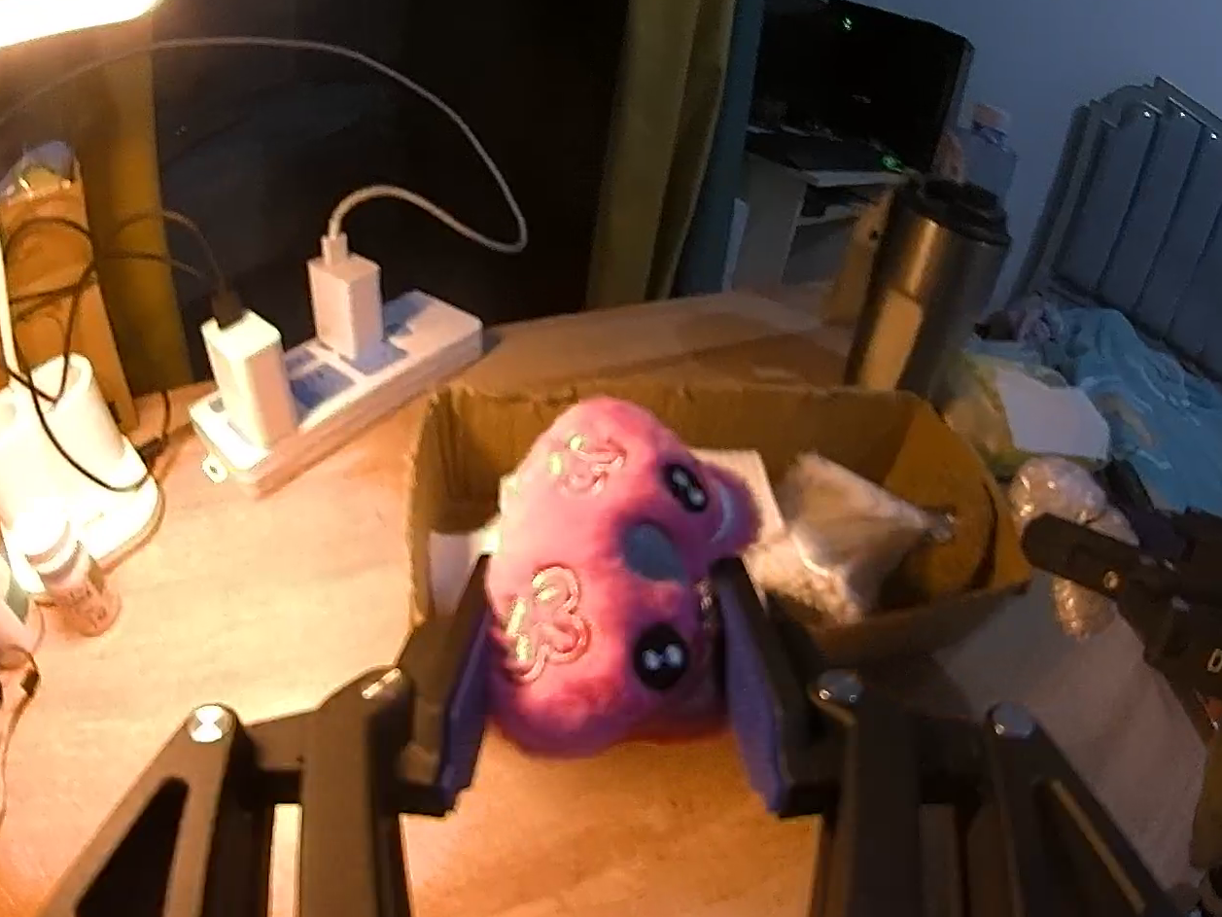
Q: If the camera's near clipping plane were pushed steadily outward, which of the white power strip or the pink-purple plush toy would get clipped first?
[a] the white power strip
[b] the pink-purple plush toy
A: b
Q: Flicking between left and right images of a stereo camera here, which would appear to jump less: the pink-purple plush toy or the white power strip?
[a] the white power strip
[b] the pink-purple plush toy
A: a
Q: Which side of the cardboard box near (892, 440) would you tap to send it away from the middle of the picture, right or left?
[a] right
[b] left
A: b
